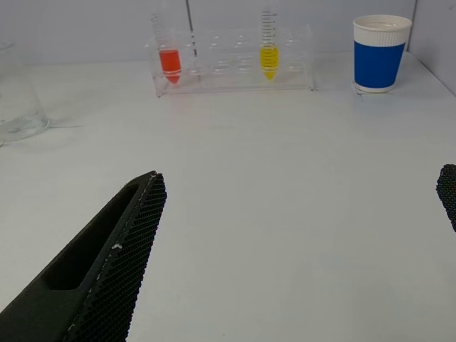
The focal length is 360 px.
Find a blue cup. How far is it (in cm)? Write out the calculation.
Location: (380, 29)
Edge pixels: (382, 15), (382, 92)
Size in pixels = 92 - 15 = 77 px
Real size ~ 10.7 cm
Distance from the camera = focal length * real size / size in pixels = 360 * 10.7 / 77 = 50.0 cm
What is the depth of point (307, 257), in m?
0.280
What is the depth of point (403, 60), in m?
0.618
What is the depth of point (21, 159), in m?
0.412
